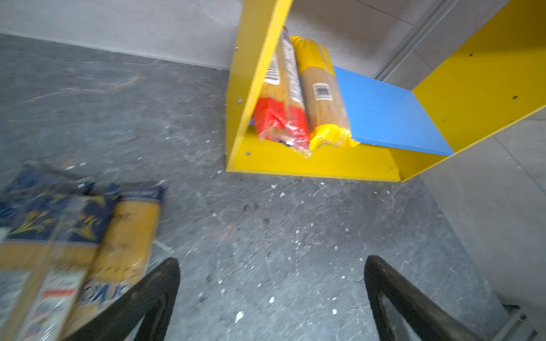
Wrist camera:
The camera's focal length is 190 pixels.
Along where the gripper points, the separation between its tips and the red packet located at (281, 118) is 17.9 centimetres.
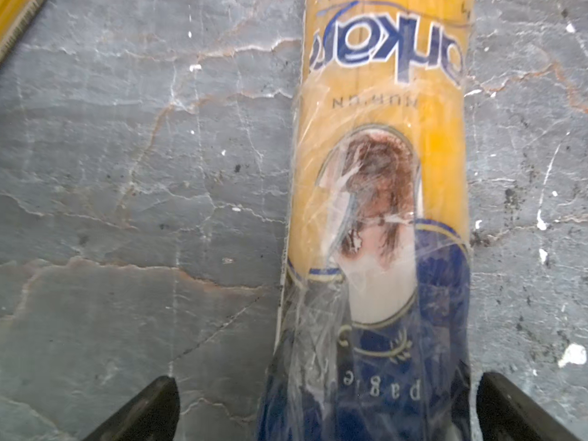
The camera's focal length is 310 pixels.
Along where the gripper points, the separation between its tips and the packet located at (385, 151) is 3.3 centimetres.
